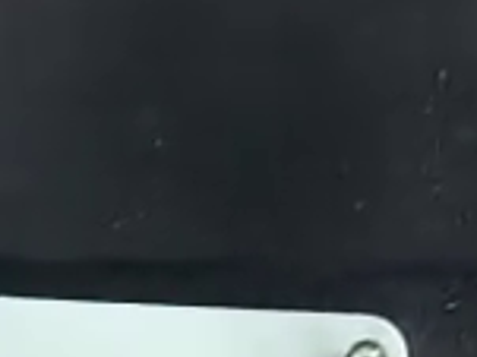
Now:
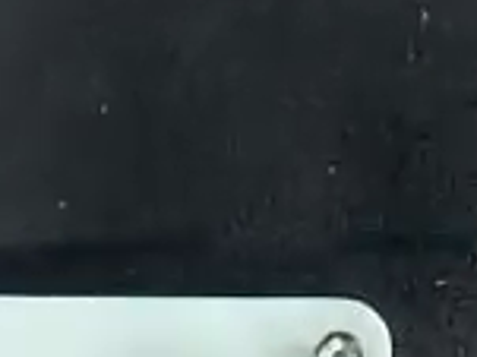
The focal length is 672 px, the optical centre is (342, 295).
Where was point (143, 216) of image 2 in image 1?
[190, 237]
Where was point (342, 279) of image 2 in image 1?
[366, 298]
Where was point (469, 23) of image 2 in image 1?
out of view
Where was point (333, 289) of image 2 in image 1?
[358, 306]
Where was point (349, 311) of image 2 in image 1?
[373, 325]
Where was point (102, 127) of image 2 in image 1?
[155, 157]
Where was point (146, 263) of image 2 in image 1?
[192, 279]
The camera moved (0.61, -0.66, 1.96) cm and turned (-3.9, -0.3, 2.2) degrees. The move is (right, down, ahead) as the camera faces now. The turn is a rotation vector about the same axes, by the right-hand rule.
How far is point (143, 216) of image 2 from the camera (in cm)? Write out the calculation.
Same point in image 1: (190, 237)
Lens distortion: too large to triangulate
Depth ~ 14.0 cm
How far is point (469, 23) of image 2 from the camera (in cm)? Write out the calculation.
Same point in image 1: out of view, so can't triangulate
Depth ~ 14.5 cm
